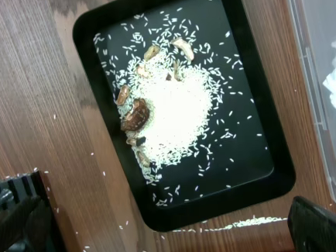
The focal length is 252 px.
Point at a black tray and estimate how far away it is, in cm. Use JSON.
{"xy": [261, 174], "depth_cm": 32.5}
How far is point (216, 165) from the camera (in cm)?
32.6
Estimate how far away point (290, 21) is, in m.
0.30
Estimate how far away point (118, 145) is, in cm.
30.7
